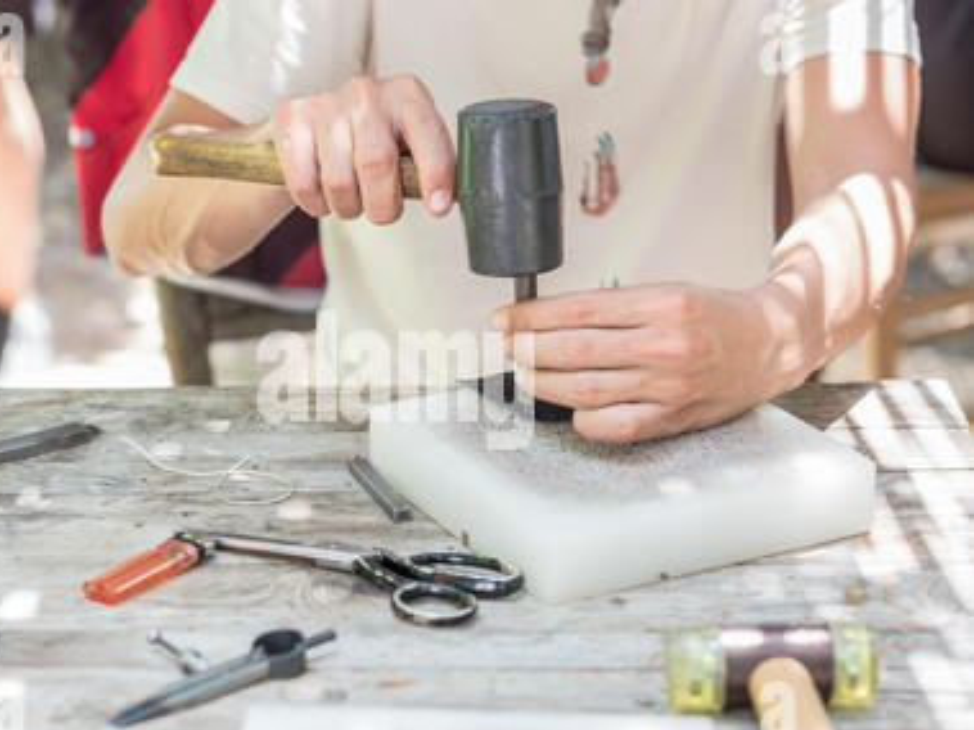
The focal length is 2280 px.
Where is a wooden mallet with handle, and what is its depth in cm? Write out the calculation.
Position in the image: (777, 682)
Endpoints: (666, 661), (872, 700)
Apparent span = √((872 − 666)² + (700 − 661)²) = 210 px
Physical span ≈ 9.2 cm
Depth = focal length × physical span / apparent span = 2280 × 9.2 / 210 = 99.9 cm
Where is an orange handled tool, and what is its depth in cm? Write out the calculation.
Position in the image: (147, 571)
Endpoints: (88, 597), (204, 543)
Apparent span = √((204 − 88)² + (597 − 543)²) = 128 px
Physical span ≈ 6.3 cm
Depth = focal length × physical span / apparent span = 2280 × 6.3 / 128 = 112.2 cm
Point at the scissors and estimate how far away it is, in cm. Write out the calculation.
Position in the image: (394, 574)
Endpoints: (178, 535), (515, 592)
Apparent span = √((515 − 178)² + (592 − 535)²) = 342 px
Physical span ≈ 16.7 cm
Depth = focal length × physical span / apparent span = 2280 × 16.7 / 342 = 111.3 cm
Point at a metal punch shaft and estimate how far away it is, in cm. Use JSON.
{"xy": [26, 445], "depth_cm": 129.1}
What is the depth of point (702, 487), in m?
1.149
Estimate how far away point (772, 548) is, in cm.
115.0
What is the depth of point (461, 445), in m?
1.203
